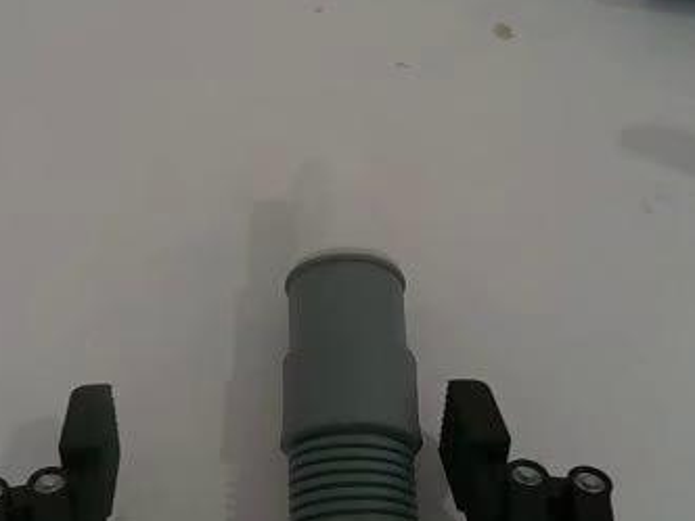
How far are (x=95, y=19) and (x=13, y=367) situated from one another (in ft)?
0.32

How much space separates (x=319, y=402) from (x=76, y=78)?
107mm

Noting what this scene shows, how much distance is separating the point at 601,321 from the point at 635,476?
0.117ft

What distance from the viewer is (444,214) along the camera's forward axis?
0.650 feet

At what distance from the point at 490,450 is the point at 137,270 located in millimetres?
82

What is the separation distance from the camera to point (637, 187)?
0.21 m

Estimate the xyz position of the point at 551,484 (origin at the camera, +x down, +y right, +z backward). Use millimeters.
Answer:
(38, 35, -143)

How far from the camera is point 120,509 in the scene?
0.491 ft

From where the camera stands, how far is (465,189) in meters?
0.20

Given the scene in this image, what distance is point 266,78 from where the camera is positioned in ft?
0.69

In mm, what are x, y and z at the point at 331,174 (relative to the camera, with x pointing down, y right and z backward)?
(-20, -4, -197)

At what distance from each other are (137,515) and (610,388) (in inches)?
4.04

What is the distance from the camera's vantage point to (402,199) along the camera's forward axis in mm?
198

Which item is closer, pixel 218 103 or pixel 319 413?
pixel 319 413

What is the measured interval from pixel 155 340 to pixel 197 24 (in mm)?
91

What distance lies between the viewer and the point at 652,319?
0.19m

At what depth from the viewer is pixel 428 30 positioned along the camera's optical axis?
23.0 centimetres

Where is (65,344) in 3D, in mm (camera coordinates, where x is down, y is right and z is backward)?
(17, -58, -164)

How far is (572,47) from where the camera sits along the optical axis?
0.781ft

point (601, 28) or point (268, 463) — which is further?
point (601, 28)

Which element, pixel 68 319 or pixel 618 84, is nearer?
pixel 68 319
